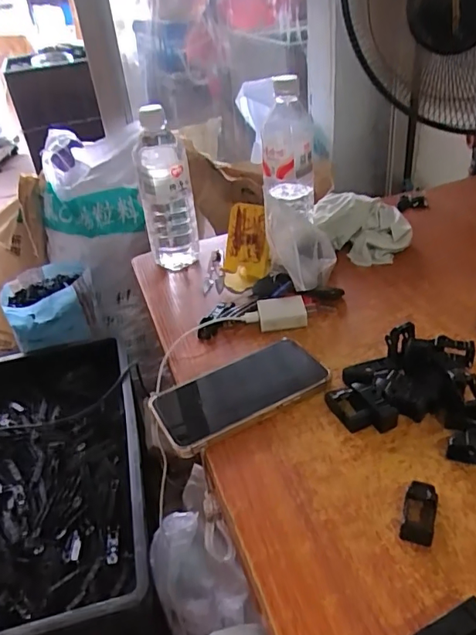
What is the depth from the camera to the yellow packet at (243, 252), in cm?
65.3
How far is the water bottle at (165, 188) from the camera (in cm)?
68.2
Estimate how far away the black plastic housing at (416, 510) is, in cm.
37.3
